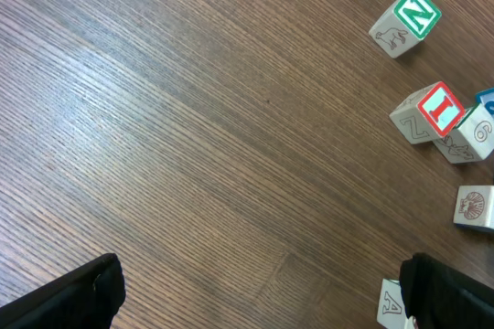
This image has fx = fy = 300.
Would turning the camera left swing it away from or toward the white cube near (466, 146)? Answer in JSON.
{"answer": "away from"}
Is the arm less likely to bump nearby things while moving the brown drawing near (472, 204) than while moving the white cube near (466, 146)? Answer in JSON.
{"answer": "yes"}
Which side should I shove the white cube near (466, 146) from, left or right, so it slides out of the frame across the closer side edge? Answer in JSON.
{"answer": "left"}
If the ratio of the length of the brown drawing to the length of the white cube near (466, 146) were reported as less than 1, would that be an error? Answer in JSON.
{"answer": "no"}
